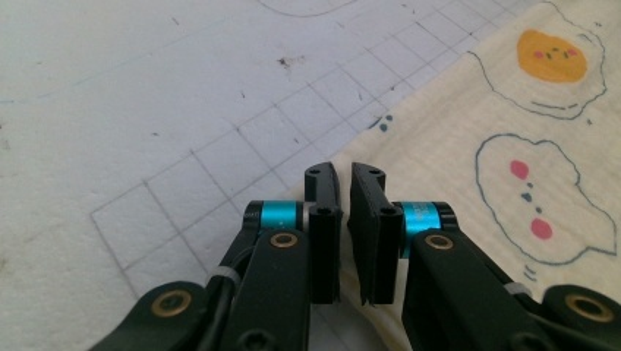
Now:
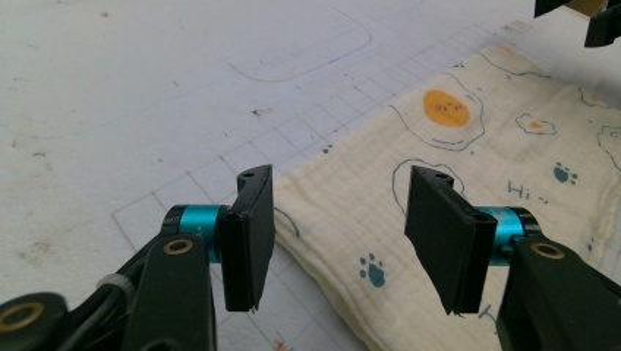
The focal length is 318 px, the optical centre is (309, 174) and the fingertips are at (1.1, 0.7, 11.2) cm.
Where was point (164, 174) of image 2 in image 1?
[160, 155]
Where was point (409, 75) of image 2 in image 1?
[491, 4]
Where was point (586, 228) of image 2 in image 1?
out of view
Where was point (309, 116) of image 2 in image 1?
[356, 66]
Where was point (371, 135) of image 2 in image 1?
[441, 102]
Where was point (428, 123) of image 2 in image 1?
[524, 79]
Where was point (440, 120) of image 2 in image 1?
[542, 74]
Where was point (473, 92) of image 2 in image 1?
[590, 29]
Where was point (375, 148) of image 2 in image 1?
[448, 121]
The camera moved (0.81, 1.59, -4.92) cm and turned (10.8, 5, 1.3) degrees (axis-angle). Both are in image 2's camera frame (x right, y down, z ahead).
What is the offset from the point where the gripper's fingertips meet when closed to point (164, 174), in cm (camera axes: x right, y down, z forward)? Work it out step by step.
Match in image 1: (160, 155)
Lens distortion: small
With the camera's turn undone = (160, 155) rotated by (-10.8, -5, -1.3) degrees = (124, 220)
Shift in y = 220 - 174 = 46 px
Pixels from centre = 220 - 174 = 46 px
Depth = (focal length × move down - pixels from centre × move ahead) / shift = (318 × 1.59 - 46 × (-4.92)) / 46 = (505.62 - (-226.32)) / 46 = 731.94 / 46 = 15.9 cm
Right of the camera = (x - centre x) × depth / focal length = (164 - 309) × 15.9 / 318 = -7.2 cm
Down from the camera = (y - centre y) × depth / focal length = (174 - 174) × 15.9 / 318 = 0.0 cm
Offset = (right, down, depth) - fingertips = (-7.2, 0.0, 15.9) - (1.1, 0.7, 11.2) = (-8.3, -0.7, 4.7) cm
Between the fingers? no
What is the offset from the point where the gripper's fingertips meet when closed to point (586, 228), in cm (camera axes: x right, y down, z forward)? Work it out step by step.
Match in image 1: out of view, so can't triangulate
Estimated depth ≈ 19.1 cm
Right of the camera ≈ 16.9 cm
Down from the camera ≈ 3.3 cm
Offset = (right, down, depth) - fingertips = (16.9, 3.3, 19.1) - (1.1, 0.7, 11.2) = (15.8, 2.6, 7.9) cm
Between the fingers? no
